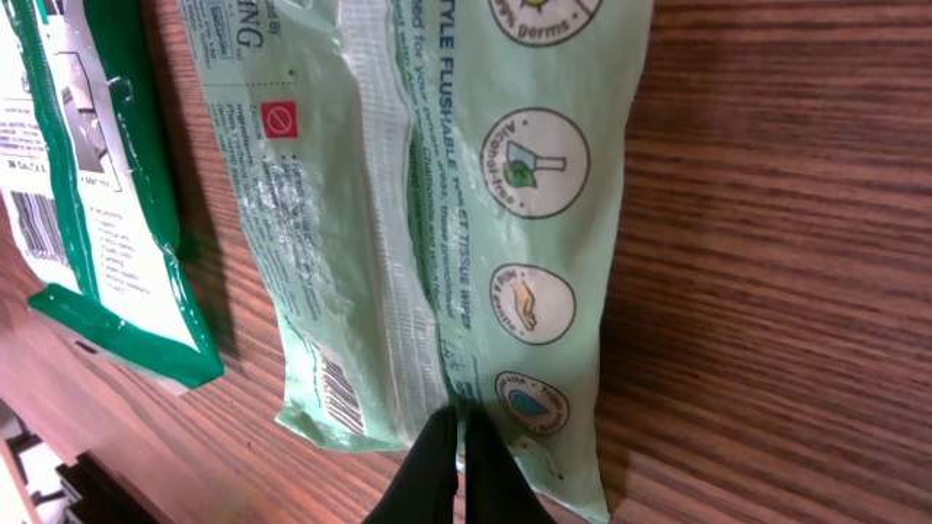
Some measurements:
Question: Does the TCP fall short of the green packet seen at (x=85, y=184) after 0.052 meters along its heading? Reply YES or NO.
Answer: YES

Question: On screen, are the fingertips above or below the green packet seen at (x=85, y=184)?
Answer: below

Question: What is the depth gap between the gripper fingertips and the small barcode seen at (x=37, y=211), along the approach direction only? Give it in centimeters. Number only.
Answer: 11.5

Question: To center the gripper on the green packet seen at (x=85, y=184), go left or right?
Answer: left

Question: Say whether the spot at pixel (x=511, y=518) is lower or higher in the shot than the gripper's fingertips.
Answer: lower

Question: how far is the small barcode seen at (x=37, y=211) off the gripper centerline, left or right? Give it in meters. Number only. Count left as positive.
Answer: +0.180

